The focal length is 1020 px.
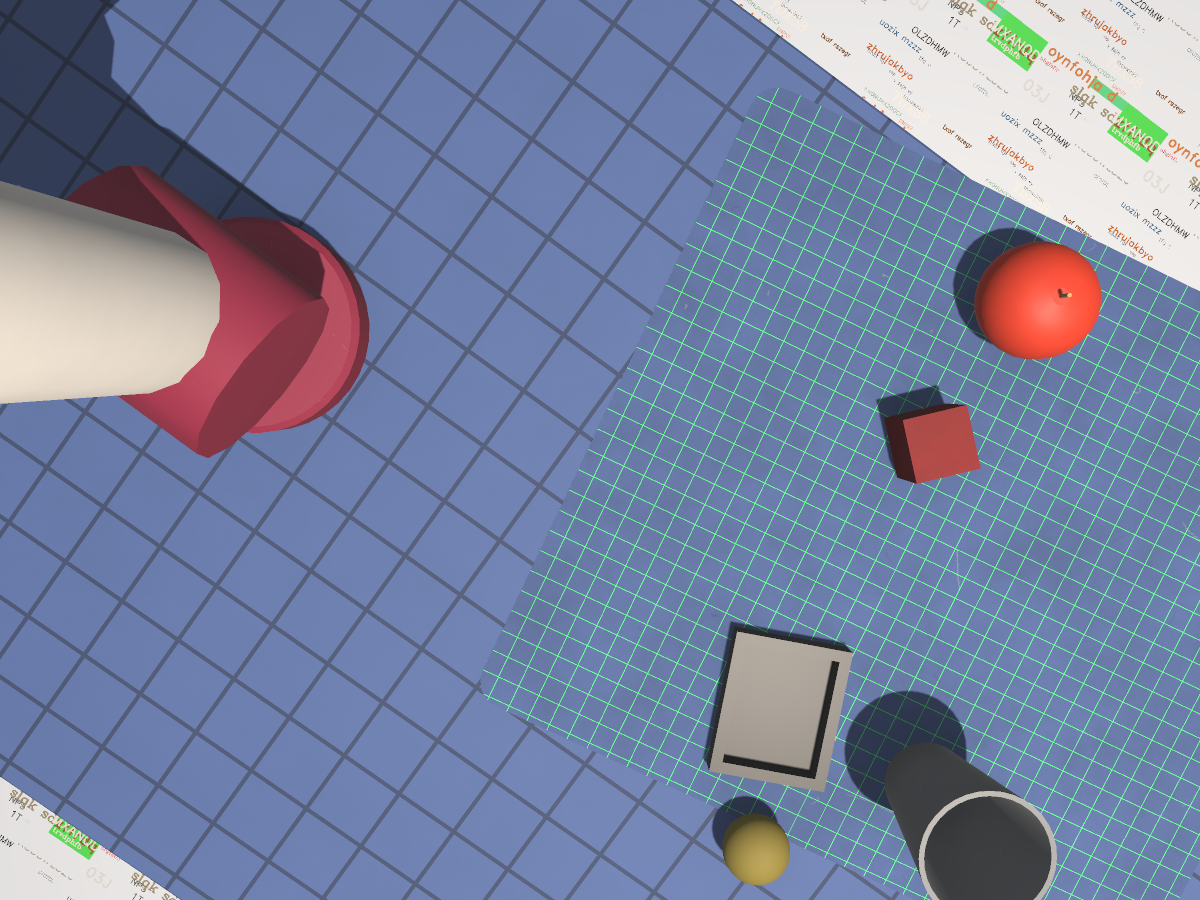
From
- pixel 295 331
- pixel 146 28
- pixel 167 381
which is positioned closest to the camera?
pixel 167 381

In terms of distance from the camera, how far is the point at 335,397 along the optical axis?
62.4 cm

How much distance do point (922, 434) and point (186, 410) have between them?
41.1 cm

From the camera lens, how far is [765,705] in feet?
2.167

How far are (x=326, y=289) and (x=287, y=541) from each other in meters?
0.166

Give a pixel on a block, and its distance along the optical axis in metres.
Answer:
(932, 443), 0.613 metres

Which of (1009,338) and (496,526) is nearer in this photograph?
(1009,338)

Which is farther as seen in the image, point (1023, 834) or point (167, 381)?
point (1023, 834)

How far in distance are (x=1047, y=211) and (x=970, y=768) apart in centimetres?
110.7

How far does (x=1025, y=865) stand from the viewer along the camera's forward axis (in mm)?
582

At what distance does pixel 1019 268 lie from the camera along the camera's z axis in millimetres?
590

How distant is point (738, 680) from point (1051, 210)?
1118 millimetres

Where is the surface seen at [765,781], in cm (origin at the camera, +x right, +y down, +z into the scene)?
(10.6, 21.3, 65.3)

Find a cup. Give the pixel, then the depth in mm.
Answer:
(970, 833), 637 mm

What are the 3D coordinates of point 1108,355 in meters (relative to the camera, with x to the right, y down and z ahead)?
(0.325, -0.060, 0.649)

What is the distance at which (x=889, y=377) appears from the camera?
650 millimetres

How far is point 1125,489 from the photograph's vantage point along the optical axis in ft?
2.150

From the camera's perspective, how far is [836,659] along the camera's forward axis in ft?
2.124

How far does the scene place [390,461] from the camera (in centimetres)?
65.2
